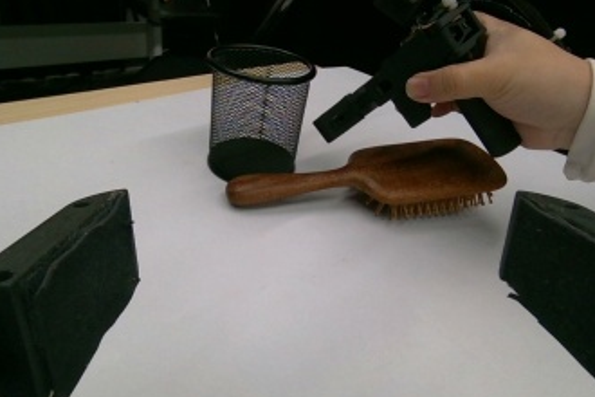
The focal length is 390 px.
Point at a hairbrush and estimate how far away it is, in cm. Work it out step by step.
Pixel: (399, 174)
Opposite edges: (229, 200), (503, 170)
Span in the image = √((503 − 229)² + (200 − 170)²) = 276 px
Physical span ≈ 23.7 cm
Depth = focal length × physical span ÷ span in the image = 390 × 23.7 ÷ 276 = 33.5 cm
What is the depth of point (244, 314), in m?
0.238
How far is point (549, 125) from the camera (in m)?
0.261
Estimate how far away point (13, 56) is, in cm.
141.4
